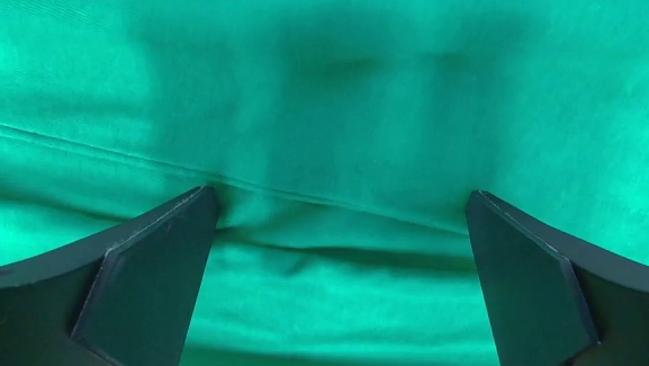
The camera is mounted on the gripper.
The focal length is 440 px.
What's the distance between the gripper's fingertips and the green cloth at (348, 53)?
a. 1.9 in
b. 1.3 in
c. 4.3 in
d. 2.9 in
Answer: a
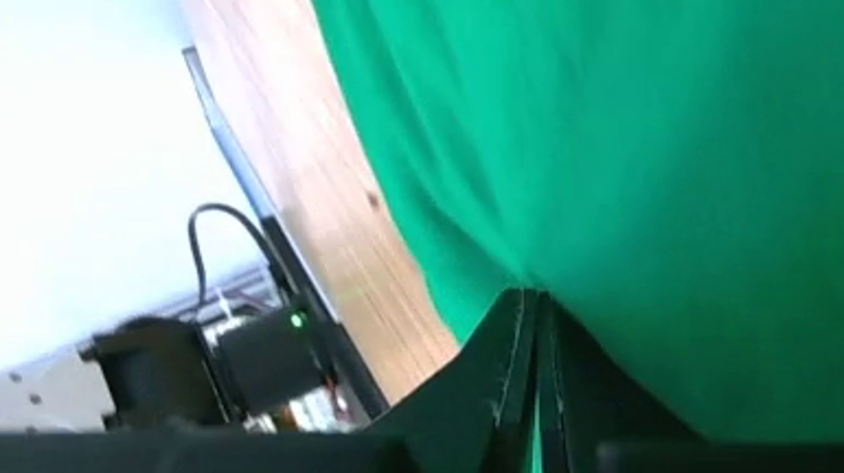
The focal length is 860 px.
What's the distance between the gripper's fingertips and the green fabric at (783, 22)?
a. 0.3 in
b. 1.5 in
c. 0.7 in
d. 3.2 in
Answer: d
